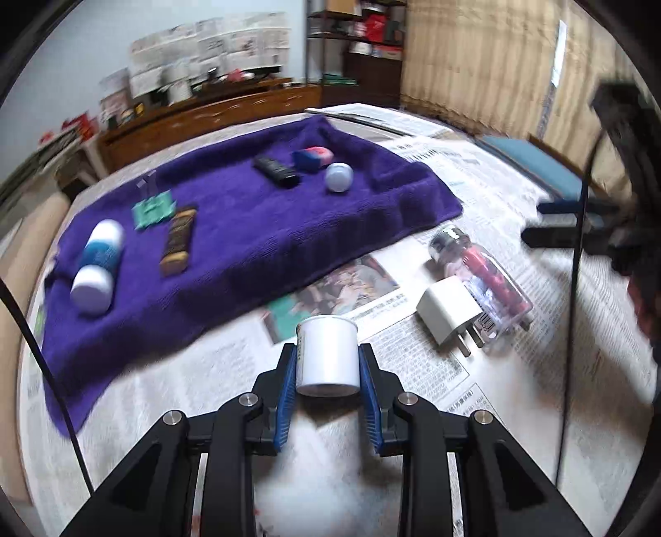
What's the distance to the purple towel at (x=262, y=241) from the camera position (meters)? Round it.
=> about 0.13 m
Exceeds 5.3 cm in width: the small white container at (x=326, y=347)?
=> no
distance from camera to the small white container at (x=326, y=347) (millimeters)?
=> about 102 mm
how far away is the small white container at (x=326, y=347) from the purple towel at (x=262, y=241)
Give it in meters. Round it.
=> about 0.07 m
